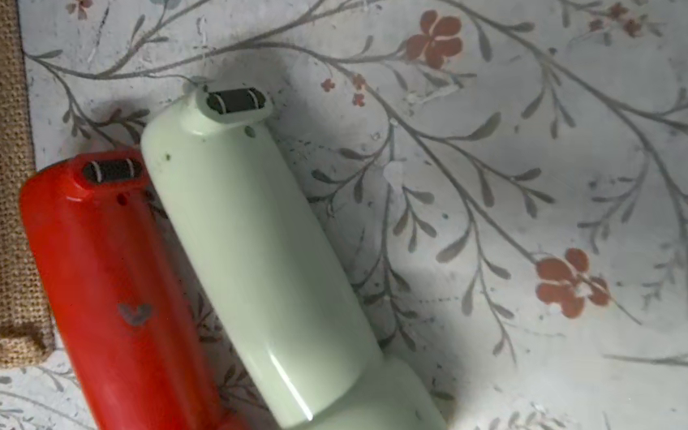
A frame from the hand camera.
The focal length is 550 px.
**Say the depth of the red flashlight at [143, 346]. I need it in centimeters. Digits only.**
15.8

**Say the depth of the pale green flashlight at [286, 314]. I need it in centimeters. Digits only.**
14.3

**Say the depth of the surface at [442, 341]. I need it in centimeters. Digits only.**
16.8

**Say the depth of the surface at [138, 5]. I need it in centimeters. Digits only.**
18.3

**Say the depth of the surface at [358, 427]. I need it in centimeters. Digits only.**
13.6

